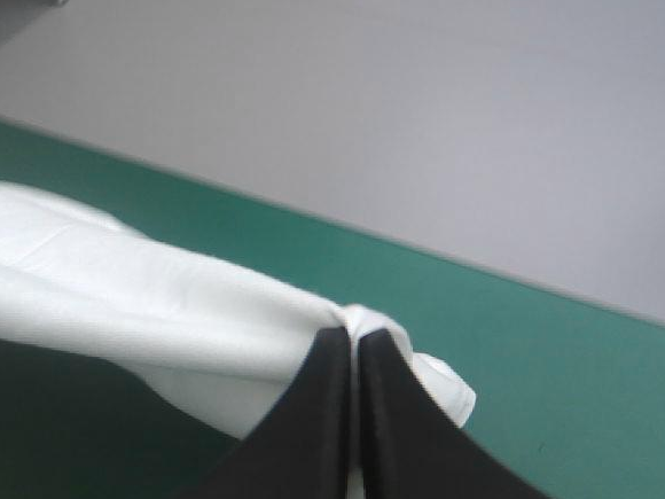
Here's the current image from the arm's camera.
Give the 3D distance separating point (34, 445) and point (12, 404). I'd say 0.040 metres.
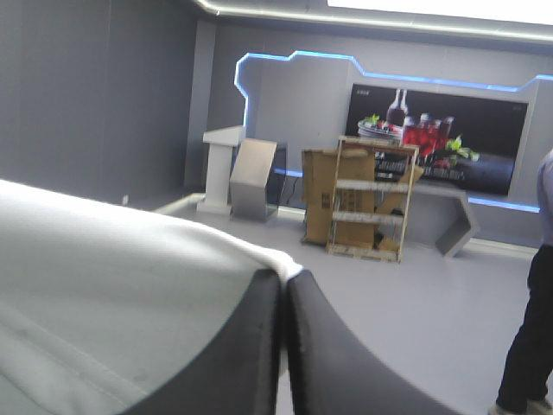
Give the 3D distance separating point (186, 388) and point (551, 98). I'd say 5.671 metres.
